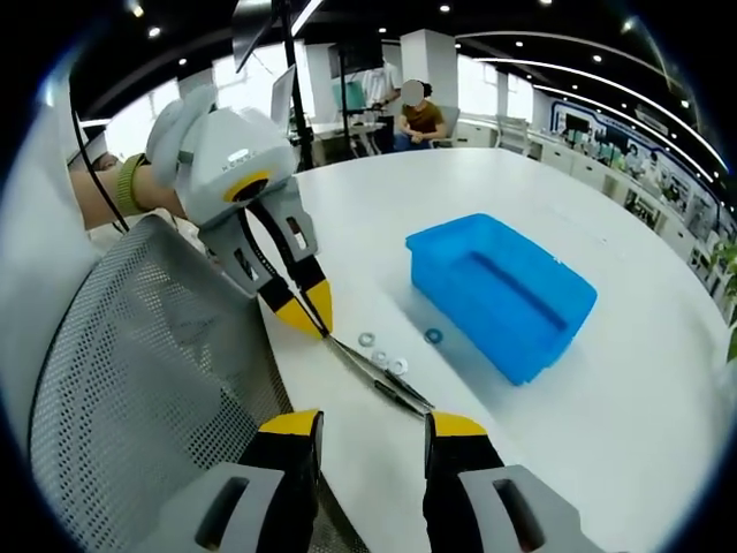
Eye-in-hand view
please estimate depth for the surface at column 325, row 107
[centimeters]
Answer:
Around 315.5 centimeters.
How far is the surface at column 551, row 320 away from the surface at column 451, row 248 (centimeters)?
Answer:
Around 13.6 centimeters.
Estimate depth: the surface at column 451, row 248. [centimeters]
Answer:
Around 25.9 centimeters.
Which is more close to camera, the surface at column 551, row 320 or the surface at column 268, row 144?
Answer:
The surface at column 268, row 144.
